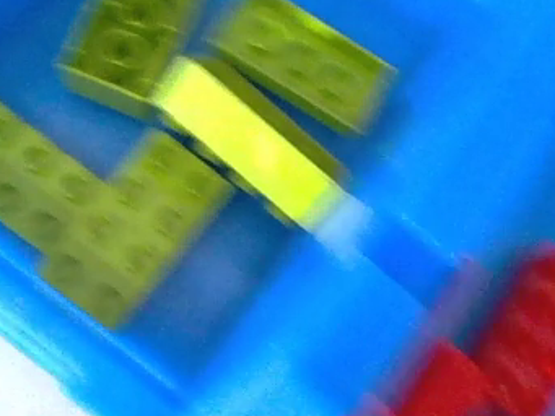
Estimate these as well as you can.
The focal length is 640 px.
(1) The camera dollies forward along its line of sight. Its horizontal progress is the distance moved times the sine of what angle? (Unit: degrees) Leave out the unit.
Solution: 18
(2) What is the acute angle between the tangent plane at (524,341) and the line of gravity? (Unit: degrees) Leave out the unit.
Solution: 83
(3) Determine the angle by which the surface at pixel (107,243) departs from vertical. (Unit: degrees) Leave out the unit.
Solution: 82
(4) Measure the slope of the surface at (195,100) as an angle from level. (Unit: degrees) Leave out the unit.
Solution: 34
